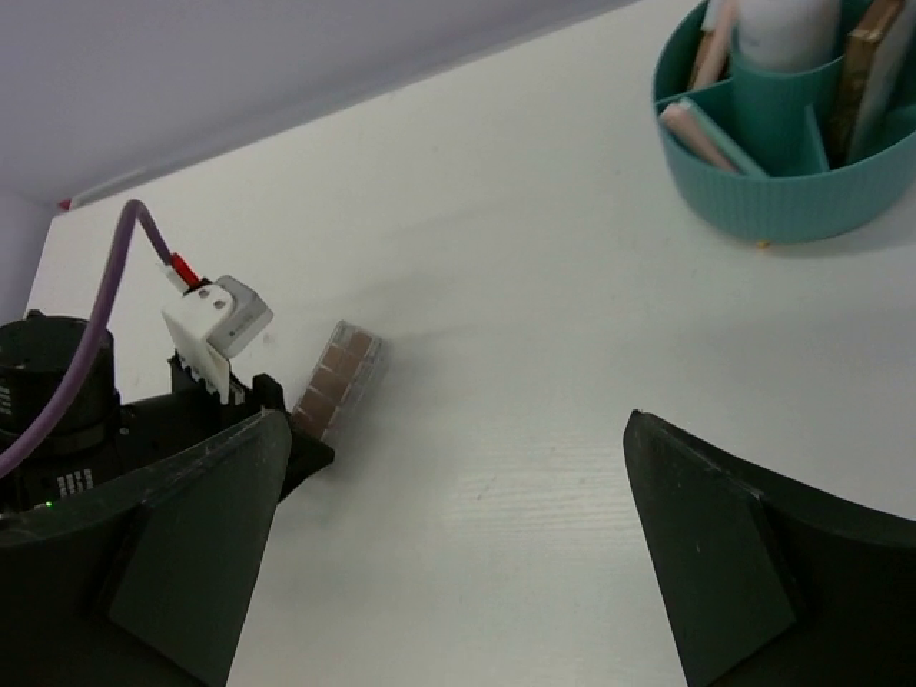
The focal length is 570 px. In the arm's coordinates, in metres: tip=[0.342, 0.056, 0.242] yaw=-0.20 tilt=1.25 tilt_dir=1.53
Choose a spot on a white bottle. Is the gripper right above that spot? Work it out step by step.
White bottle: pixel (787, 36)
Going straight down, the gripper lands at: (632, 494)
Error right in the image ≈ 0.117 m
Error up in the image ≈ 0.190 m
Image right, in the arm's axes = (cos(yaw), sin(yaw)) = (cos(-0.20), sin(-0.20)) = (0.980, -0.199)
Image up, in the arm's axes = (-sin(yaw), cos(yaw)) = (0.199, 0.980)
Move = error right · image right + error up · image up = 0.117 · (0.980, -0.199) + 0.190 · (0.199, 0.980) = (0.152, 0.163) m
Goal = tip + move = (0.342, 0.056) + (0.152, 0.163) = (0.494, 0.219) m
Distance to move = √(0.152² + 0.163²) = 0.223 m
Lined up (within 0.02 m)? 0.223 ≥ 0.02, so no
